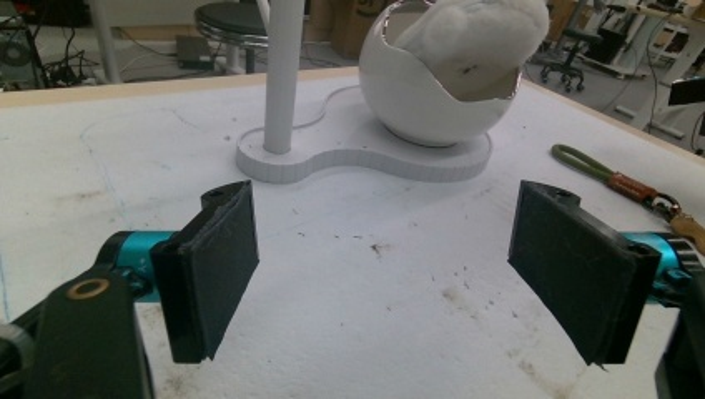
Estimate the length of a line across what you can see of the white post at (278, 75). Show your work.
Actual size ~ 1.8 cm
Edges: (268, 75), (296, 77)
Size in pixels = sqrt((296 - 268)**2 + (77 - 75)**2) = 28 px
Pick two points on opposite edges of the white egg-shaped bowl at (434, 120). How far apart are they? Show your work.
Actual size ~ 12.6 cm
Edges: (366, 37), (492, 126)
Size in pixels = sqrt((492 - 366)**2 + (126 - 37)**2) = 154 px
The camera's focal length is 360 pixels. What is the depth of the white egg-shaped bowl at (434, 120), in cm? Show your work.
Depth = focal length * actual size / size in pixels = 360 * 12.6 / 154 = 29.5 cm
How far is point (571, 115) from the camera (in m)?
0.523
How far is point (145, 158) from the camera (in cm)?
25.3
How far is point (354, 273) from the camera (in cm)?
20.7
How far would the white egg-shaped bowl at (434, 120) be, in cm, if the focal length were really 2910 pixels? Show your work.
Depth = focal length * actual size / size in pixels = 2910 * 12.6 / 154 = 238.1 cm
